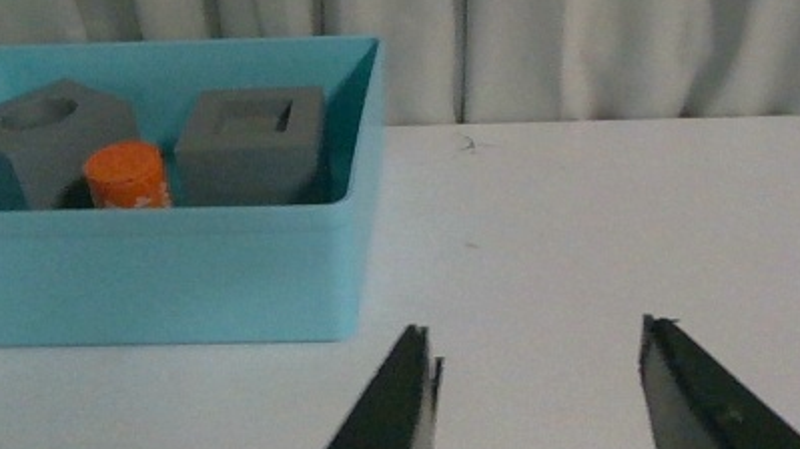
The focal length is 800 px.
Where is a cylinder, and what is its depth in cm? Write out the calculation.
Position in the image: (127, 177)
Edges: (85, 174), (165, 174)
Apparent span = 165 - 85 = 80 px
True span ~ 4.7 cm
Distance from the camera = focal length * true span / apparent span = 800 * 4.7 / 80 = 47.0 cm
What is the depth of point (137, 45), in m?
0.613
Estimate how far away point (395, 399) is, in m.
0.083
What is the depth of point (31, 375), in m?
0.458
